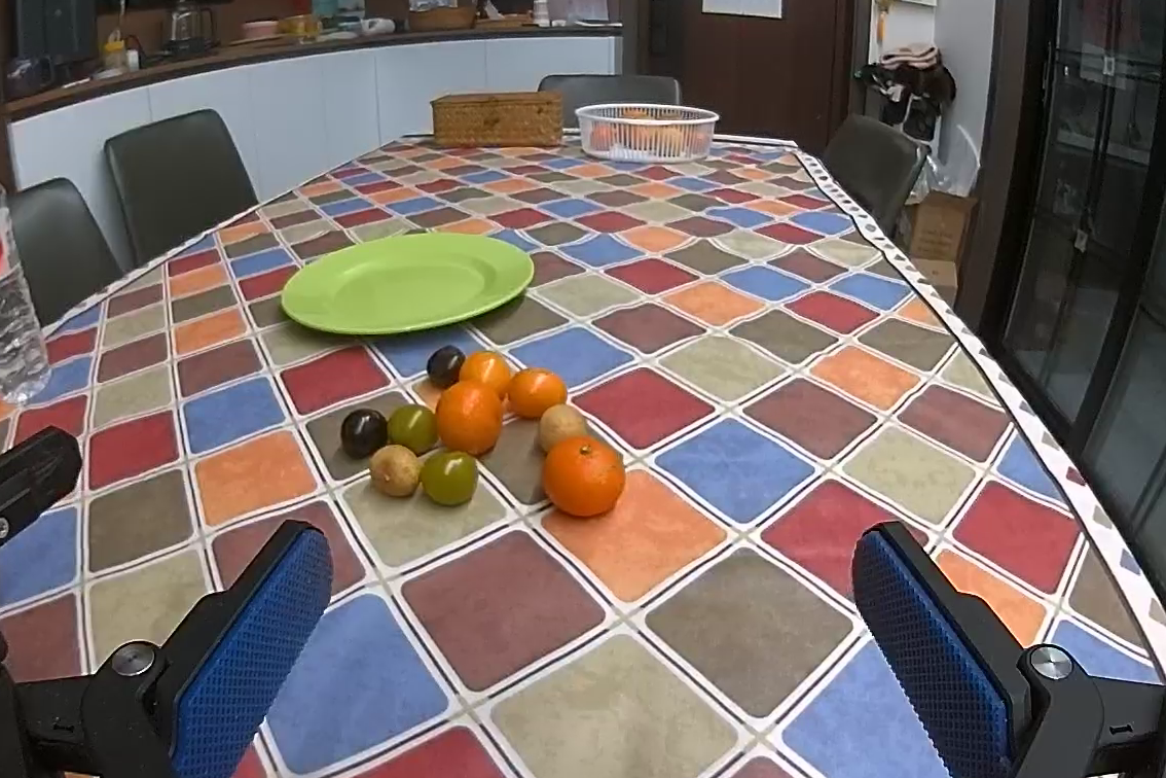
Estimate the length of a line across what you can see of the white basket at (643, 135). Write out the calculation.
Physical size ≈ 23.5 cm
Edges: (579, 131), (712, 136)
Size in pixels = √((712 − 579)² + (136 − 131)²) = 133 px
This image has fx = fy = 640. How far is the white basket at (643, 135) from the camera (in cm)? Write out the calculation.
Distance = focal length × physical size / size in pixels = 640 × 23.5 / 133 = 113.1 cm
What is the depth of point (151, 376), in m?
0.41
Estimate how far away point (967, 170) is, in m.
1.86
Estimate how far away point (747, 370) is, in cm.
42.7
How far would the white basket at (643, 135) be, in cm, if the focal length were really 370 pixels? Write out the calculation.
Distance = focal length × physical size / size in pixels = 370 × 23.5 / 133 = 65.4 cm
